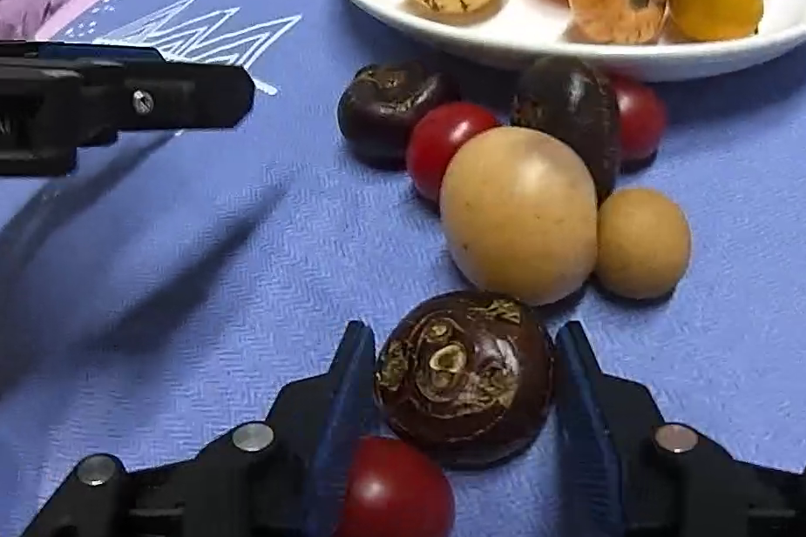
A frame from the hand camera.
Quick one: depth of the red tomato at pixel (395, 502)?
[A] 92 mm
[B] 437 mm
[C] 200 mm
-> A
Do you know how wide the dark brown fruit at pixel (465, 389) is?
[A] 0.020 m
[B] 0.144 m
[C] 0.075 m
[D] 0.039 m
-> D
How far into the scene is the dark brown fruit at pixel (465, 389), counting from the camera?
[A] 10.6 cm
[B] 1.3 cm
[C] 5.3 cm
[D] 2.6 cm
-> A
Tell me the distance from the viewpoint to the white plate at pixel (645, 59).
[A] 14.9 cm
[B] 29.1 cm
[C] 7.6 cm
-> A
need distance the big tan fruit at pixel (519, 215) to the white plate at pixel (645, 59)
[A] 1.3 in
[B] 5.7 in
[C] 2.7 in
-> C
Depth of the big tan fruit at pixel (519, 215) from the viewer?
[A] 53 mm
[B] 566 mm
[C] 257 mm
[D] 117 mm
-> D
